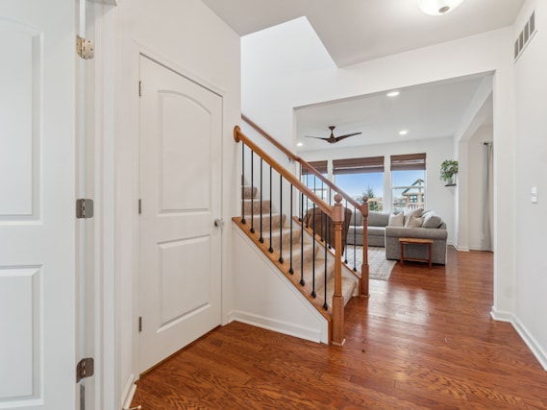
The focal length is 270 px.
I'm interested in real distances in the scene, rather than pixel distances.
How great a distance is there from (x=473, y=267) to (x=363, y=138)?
3.84 meters

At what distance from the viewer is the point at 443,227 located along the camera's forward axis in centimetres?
441

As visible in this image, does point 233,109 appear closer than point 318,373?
No

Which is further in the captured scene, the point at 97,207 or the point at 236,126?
the point at 236,126

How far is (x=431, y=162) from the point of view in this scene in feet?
22.4

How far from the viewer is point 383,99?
4308 mm

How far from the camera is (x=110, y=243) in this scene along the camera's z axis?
1247mm

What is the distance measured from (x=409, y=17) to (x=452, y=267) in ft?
12.1

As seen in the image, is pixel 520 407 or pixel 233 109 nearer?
pixel 520 407

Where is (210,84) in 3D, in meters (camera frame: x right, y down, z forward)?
(-0.52, -0.98, 2.16)

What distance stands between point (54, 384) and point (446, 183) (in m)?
7.51

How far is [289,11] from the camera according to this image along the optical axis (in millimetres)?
2218

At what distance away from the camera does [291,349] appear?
1.90 meters

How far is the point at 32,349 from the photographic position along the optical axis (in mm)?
1134

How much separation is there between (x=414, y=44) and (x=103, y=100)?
2.84 meters

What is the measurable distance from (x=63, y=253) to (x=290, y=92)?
3058mm

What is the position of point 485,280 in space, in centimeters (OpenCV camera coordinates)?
(279, 100, 354)

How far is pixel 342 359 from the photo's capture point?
1.79m

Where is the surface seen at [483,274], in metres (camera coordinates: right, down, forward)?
(3.01, 0.99, 3.87)

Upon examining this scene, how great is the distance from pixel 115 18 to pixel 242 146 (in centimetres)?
136

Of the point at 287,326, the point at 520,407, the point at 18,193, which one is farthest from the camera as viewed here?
the point at 287,326

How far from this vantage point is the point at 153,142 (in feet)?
5.52

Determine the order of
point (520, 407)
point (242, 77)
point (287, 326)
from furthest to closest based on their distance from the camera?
point (242, 77) → point (287, 326) → point (520, 407)
